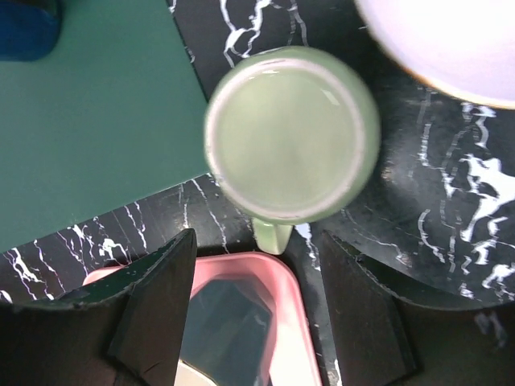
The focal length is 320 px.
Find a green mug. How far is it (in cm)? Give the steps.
Position in the image: (292, 134)
Edge pixels: (242, 62), (340, 208)
Size in the image = √((340 − 242)² + (208 − 62)²) = 176 px
Actual size ≈ 7.7 cm
Depth = focal length × actual size ÷ size in the image = 320 × 7.7 ÷ 176 = 14.0 cm
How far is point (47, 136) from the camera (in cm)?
28.4
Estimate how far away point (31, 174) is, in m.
0.302
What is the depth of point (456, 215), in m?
0.208
